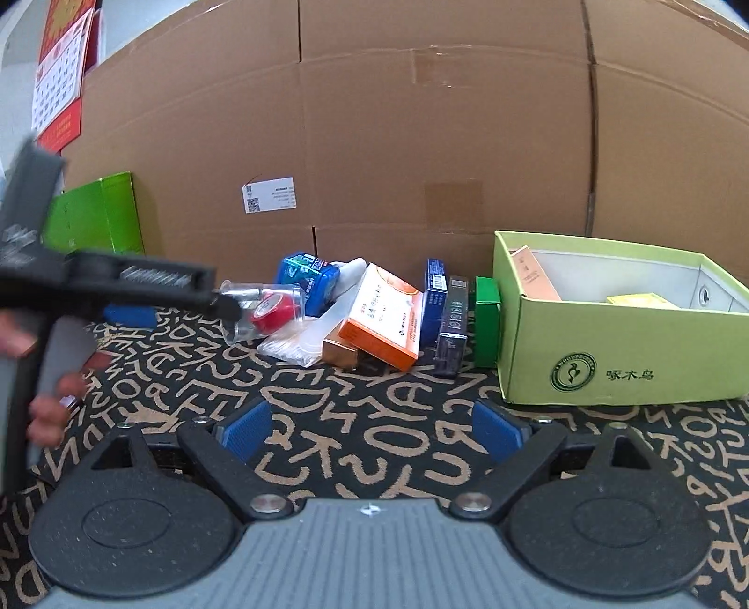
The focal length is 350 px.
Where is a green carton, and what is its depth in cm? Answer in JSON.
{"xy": [581, 350], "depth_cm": 20.7}
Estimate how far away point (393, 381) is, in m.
0.281
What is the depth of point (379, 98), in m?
0.343
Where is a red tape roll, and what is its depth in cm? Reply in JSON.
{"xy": [274, 311], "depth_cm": 33.0}
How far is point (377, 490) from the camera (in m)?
0.184
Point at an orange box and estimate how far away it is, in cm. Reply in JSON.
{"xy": [383, 322], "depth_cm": 30.2}
